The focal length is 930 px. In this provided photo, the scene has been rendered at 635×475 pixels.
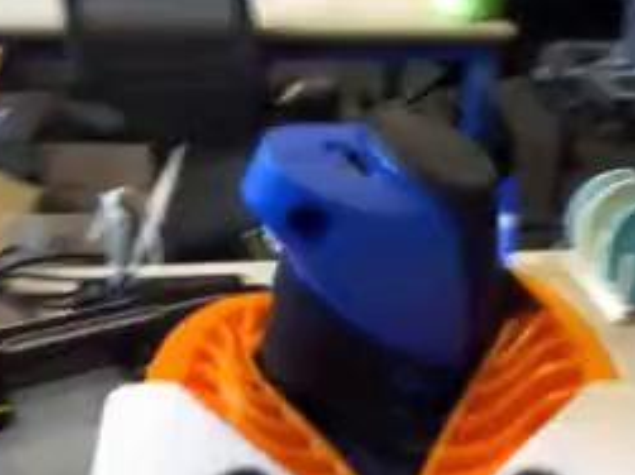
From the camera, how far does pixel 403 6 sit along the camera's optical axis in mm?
2144

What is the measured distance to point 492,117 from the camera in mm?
2119

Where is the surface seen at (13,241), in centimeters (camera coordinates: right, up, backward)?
(-30.8, -0.4, -96.6)

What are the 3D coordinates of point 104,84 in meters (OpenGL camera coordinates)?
(-0.415, 0.301, -1.851)

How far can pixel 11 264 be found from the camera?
2.881 feet

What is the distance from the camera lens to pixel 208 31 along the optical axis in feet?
6.252

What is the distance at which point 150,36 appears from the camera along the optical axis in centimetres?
186.6

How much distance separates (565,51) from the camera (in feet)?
12.128

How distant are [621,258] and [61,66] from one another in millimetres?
1298

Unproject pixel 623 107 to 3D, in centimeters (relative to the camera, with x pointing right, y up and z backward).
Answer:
(115.4, 49.2, -342.3)

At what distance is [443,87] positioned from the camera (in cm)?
279.0

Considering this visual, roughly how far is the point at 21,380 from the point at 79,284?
0.603 meters

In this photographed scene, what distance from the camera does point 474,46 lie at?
2.027 metres

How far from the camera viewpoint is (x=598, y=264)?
3.241ft
